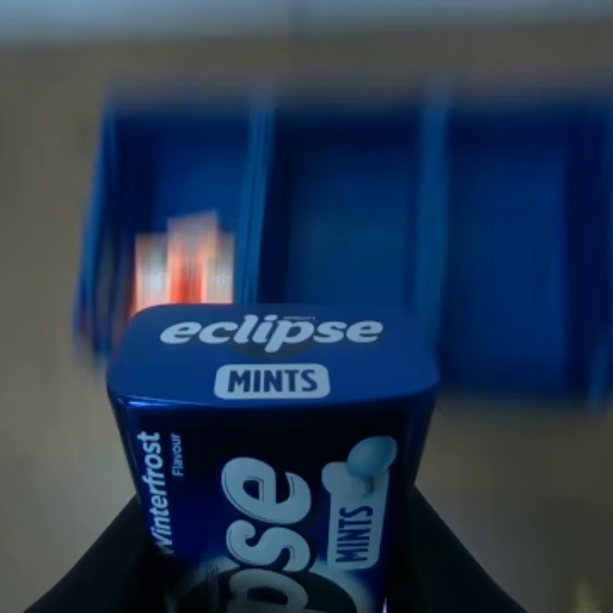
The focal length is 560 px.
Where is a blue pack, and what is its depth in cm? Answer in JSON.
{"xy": [273, 394], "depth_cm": 6.0}
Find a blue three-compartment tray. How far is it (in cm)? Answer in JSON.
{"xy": [433, 206], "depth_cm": 31.7}
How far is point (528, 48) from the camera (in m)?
0.414
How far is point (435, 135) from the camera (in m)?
0.321
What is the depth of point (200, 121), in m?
0.353
